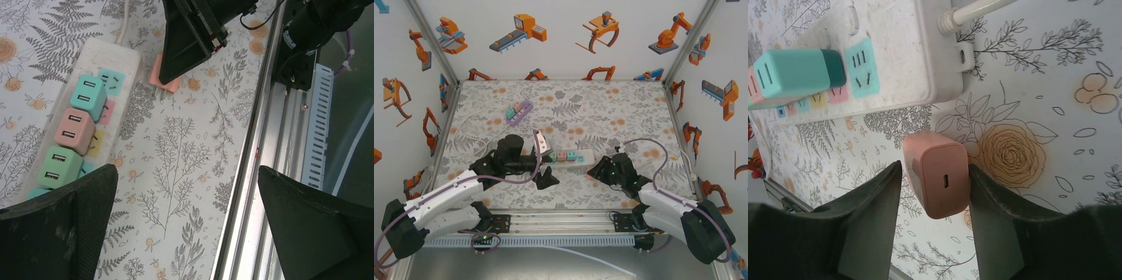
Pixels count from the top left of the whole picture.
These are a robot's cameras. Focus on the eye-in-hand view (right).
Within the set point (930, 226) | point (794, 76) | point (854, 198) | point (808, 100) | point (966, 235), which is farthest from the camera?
point (808, 100)

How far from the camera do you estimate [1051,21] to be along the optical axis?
3.96 inches

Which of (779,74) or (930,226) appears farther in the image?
(930,226)

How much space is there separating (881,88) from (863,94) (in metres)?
0.021

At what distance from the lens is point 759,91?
0.164m

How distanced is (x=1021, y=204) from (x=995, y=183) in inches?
0.93

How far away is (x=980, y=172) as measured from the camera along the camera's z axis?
12.3 cm

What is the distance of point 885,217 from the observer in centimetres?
10.4

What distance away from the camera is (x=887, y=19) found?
12.5 cm

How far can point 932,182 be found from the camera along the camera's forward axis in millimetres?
121

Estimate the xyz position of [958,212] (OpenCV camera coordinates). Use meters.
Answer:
(0.012, 0.041, 0.130)

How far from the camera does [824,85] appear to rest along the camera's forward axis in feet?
0.516

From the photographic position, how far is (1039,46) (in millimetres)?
106

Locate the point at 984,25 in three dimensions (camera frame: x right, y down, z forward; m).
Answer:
(0.026, -0.060, 0.121)

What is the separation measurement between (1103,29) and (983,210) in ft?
0.283

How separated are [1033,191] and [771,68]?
16.8 cm

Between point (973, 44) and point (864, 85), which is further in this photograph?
point (864, 85)
